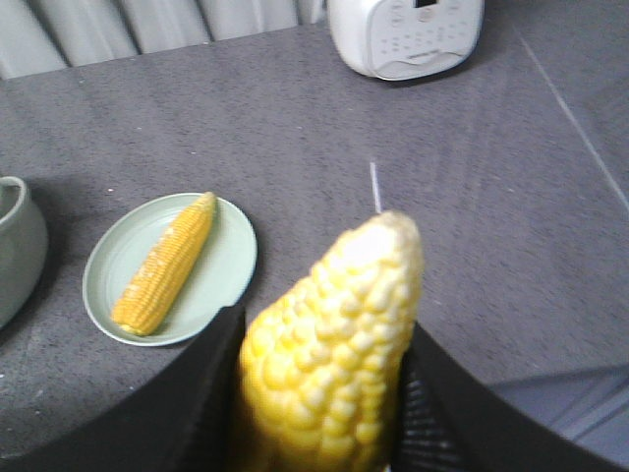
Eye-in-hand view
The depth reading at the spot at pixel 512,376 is 44.9 cm.
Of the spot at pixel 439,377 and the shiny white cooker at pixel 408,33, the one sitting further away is the shiny white cooker at pixel 408,33.
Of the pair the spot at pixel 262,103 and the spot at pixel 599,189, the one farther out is the spot at pixel 262,103.
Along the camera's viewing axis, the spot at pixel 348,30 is 66.4 cm out.
